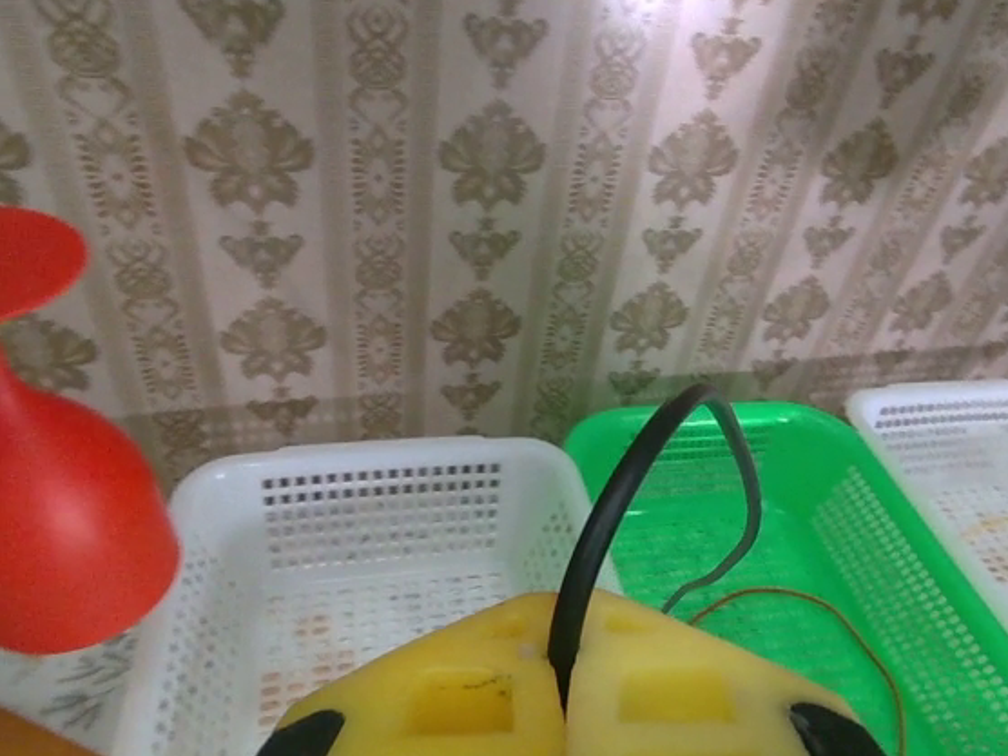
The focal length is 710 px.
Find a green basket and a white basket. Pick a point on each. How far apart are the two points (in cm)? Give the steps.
Green basket: pixel (992, 738), depth ≈ 45.0 cm
White basket: pixel (332, 553), depth ≈ 51.7 cm
Offset in the image plane ≈ 45.6 cm
Depth offset = 51.7 - 45.0 = 6.7 cm
Total distance = sqrt(offset in the image plane^2 + depth offset^2) = sqrt(45.6^2 + 6.7^2) = 46.1 cm
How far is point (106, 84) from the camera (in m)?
0.36
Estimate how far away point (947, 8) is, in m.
0.46
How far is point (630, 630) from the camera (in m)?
0.08
